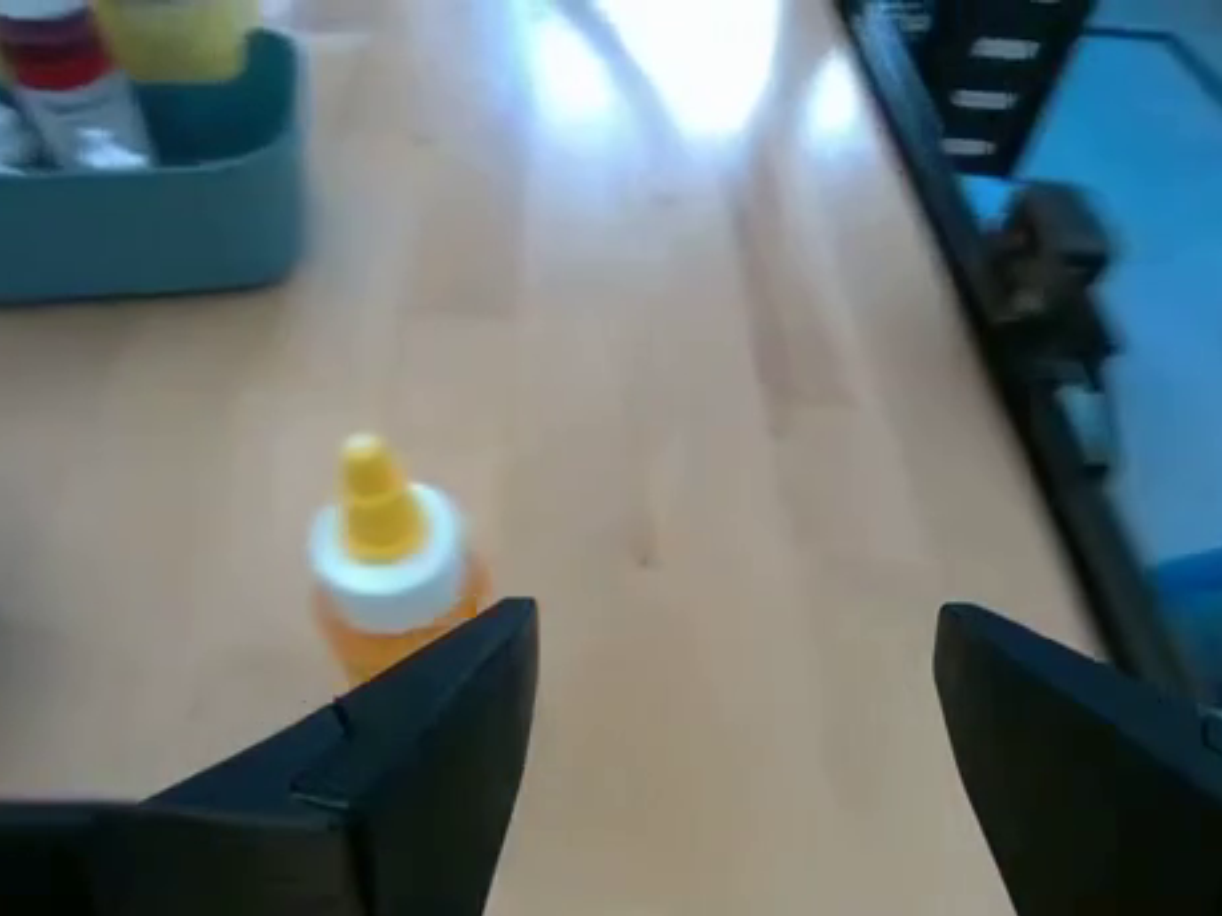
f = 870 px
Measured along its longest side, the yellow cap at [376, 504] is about 2.2 cm.
